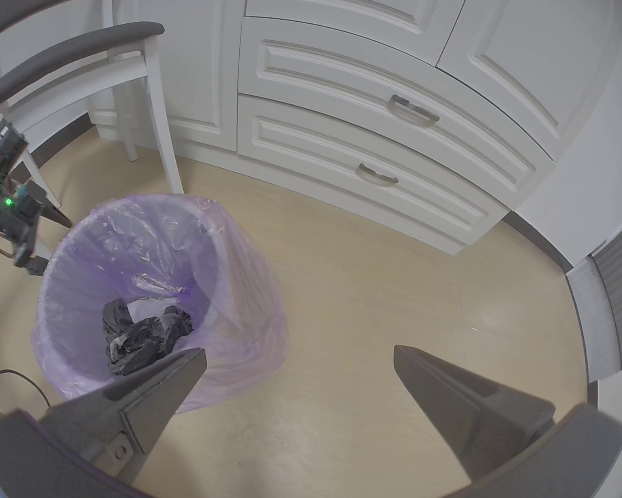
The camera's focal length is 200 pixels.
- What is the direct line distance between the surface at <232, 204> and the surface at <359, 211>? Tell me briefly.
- Estimated: 38.6 centimeters.
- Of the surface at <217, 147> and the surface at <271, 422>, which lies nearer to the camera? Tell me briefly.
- Looks like the surface at <271, 422>.
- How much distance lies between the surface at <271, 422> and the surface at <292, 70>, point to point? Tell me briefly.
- roughly 69.5 centimeters
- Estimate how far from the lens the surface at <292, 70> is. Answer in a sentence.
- It's about 35.0 centimeters away.
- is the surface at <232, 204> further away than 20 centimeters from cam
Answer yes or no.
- yes
